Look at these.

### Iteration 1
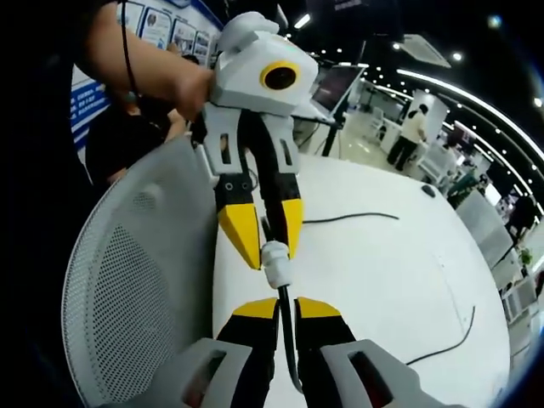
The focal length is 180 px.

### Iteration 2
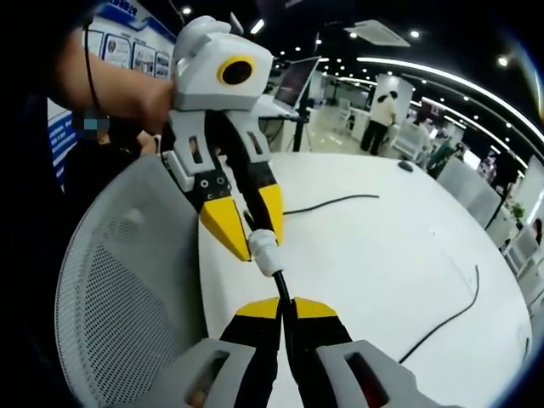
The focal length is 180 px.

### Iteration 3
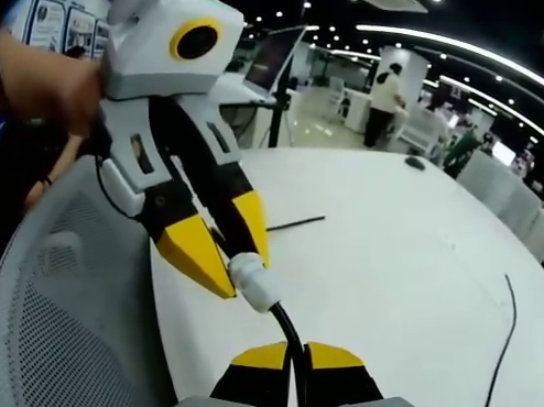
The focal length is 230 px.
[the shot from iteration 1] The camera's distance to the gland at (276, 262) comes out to 117 mm.
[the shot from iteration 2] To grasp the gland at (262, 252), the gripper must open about 21 mm.
